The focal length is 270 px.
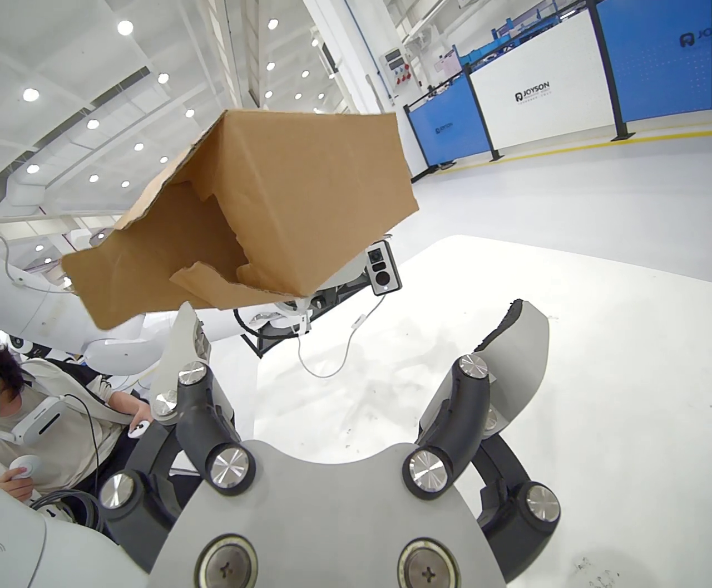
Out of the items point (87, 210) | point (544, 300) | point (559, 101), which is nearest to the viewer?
point (544, 300)

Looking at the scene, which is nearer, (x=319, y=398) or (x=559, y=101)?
(x=319, y=398)

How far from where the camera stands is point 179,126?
4.341m

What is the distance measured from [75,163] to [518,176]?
5565mm

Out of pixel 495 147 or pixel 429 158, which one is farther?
pixel 429 158

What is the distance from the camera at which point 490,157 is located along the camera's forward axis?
2.959 m

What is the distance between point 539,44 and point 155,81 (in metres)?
4.466

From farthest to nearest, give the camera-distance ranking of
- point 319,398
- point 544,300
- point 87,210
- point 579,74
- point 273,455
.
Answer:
point 87,210
point 579,74
point 319,398
point 544,300
point 273,455

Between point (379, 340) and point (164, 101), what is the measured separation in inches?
202.25

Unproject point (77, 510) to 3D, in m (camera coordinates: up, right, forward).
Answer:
(-0.392, -0.445, 0.386)

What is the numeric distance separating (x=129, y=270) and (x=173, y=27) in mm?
4617

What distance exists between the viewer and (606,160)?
1.649 metres

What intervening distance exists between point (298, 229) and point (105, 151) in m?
5.342

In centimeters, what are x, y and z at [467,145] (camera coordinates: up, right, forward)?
(144.1, 134.0, 287.1)

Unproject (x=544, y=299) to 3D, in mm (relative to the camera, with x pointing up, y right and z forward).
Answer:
(-31, 279, 360)

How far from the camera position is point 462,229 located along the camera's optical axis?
6.356 feet

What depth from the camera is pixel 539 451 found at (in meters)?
0.223

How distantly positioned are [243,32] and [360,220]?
16.439 ft

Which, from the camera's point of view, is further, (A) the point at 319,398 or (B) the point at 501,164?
(B) the point at 501,164

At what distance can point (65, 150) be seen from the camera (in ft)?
10.943

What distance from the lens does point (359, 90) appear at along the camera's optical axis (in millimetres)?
2934

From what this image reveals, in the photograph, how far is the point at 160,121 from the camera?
4.048 metres

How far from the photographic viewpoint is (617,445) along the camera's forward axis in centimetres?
19.3
